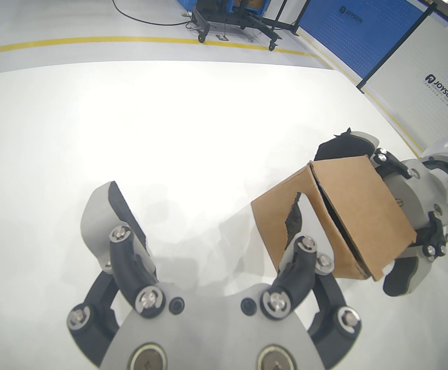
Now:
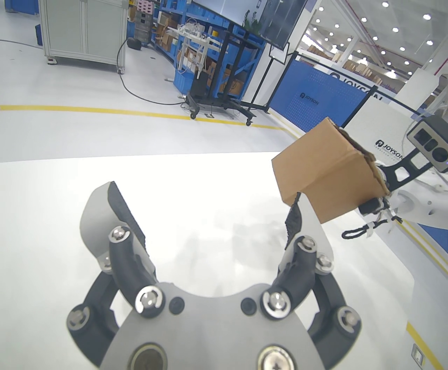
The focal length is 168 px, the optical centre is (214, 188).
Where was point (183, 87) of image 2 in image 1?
[187, 2]
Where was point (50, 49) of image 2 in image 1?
out of view
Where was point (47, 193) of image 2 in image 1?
out of view
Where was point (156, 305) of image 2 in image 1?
on the gripper
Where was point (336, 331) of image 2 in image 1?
on the gripper
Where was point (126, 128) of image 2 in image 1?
[121, 58]
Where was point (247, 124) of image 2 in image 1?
[271, 48]
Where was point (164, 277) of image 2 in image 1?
hidden
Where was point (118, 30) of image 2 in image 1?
out of view
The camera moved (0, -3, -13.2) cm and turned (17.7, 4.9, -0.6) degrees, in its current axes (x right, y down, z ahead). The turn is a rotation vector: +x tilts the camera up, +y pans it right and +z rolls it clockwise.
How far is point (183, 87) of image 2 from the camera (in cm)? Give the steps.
Match in image 1: (187, 2)
Lens distortion: too large to triangulate
Estimated depth ≈ 256.3 cm
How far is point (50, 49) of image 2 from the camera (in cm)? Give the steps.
Match in image 1: out of view, so can't triangulate
Estimated depth ≈ 185.6 cm
